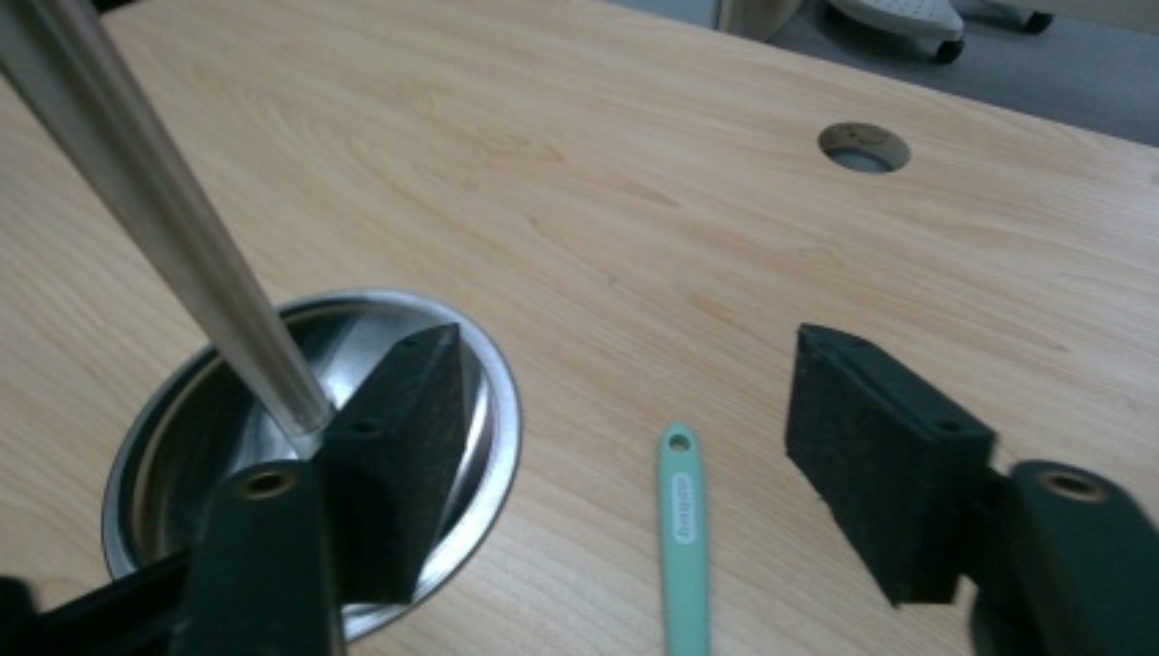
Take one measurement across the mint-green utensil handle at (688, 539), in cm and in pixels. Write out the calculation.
True span ~ 1.4 cm
Edges: (663, 540), (706, 539)
Span in the image = sqrt((706 - 663)**2 + (540 - 539)**2) = 43 px
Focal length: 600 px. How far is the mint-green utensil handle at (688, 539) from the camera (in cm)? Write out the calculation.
Distance from the camera = focal length * true span / span in the image = 600 * 1.4 / 43 = 19.5 cm
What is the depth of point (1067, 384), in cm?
22.9
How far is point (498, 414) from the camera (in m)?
0.22
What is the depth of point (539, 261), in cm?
27.8
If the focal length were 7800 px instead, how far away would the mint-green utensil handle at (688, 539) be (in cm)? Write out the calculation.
Distance from the camera = focal length * true span / span in the image = 7800 * 1.4 / 43 = 254.0 cm
